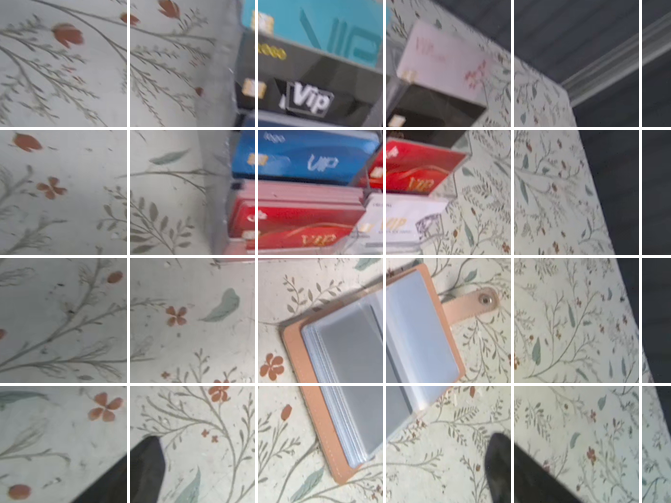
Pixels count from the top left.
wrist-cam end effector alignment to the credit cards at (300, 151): Left 1.0 cm / up 5.8 cm.
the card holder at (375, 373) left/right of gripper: Right.
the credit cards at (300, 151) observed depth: 19.4 cm.
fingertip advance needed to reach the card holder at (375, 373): 12.2 cm.
